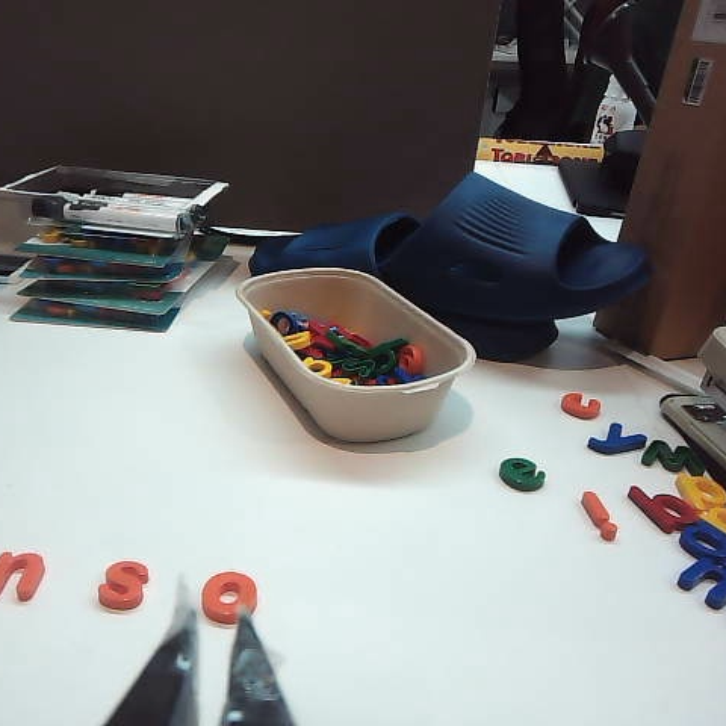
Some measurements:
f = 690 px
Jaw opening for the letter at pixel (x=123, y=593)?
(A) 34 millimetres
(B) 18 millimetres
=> B
